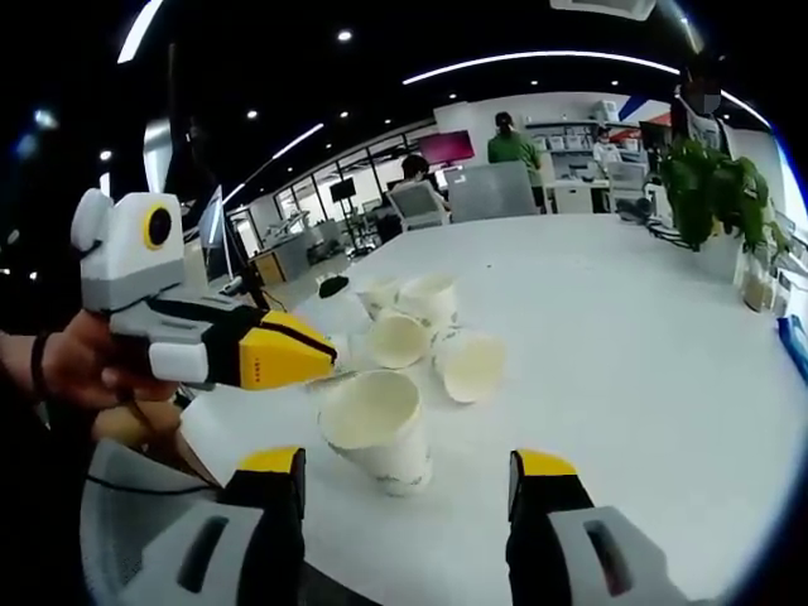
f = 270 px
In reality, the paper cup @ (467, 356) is 7.3 centimeters wide.
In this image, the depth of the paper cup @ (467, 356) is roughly 24.9 centimeters.
